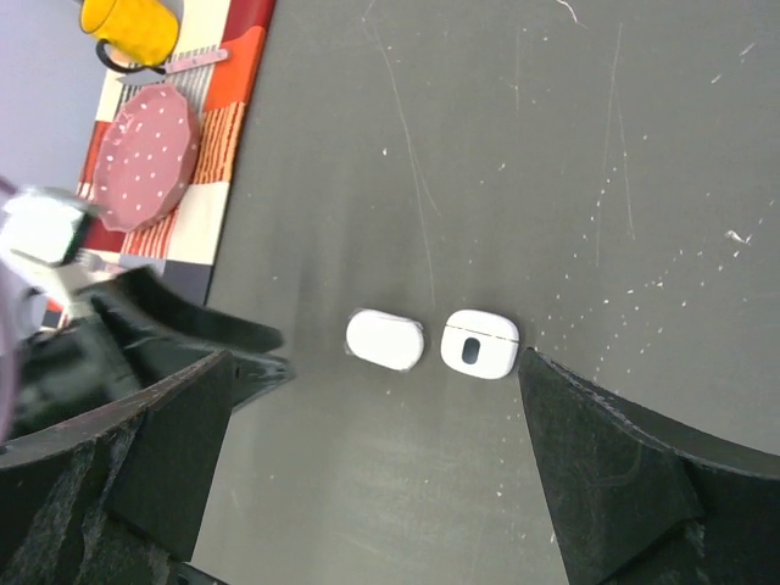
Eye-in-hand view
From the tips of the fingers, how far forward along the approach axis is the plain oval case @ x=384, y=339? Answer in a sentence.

Depth-wise, along the approach, the plain oval case lies in front of the fingers by 13.1 cm.

